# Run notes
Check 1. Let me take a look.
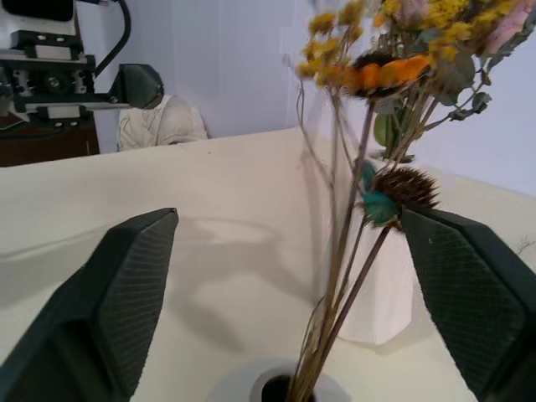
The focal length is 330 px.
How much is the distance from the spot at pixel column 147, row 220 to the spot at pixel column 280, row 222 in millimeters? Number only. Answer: 369
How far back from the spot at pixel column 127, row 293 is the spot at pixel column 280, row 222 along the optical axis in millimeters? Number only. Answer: 382
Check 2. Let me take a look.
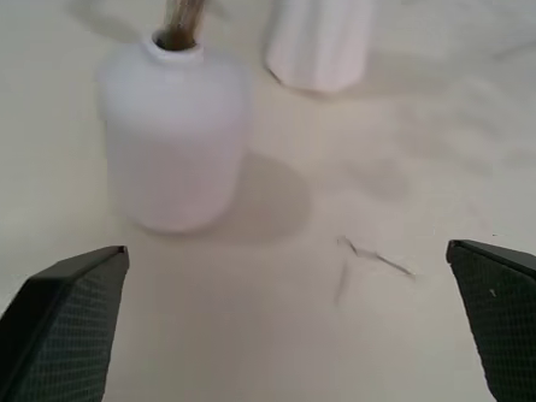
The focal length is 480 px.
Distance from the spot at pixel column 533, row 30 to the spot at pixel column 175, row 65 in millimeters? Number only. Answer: 424
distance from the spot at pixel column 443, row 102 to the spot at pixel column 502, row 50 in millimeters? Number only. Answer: 117
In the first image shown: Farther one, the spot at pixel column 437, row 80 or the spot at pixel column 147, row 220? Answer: spot at pixel column 437, row 80
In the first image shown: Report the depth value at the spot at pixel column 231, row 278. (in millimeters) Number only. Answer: 336
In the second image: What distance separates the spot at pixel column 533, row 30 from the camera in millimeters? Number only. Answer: 476
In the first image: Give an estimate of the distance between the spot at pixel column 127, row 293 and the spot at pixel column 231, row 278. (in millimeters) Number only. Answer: 276
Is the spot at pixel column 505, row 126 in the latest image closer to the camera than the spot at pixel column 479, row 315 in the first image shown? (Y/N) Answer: N
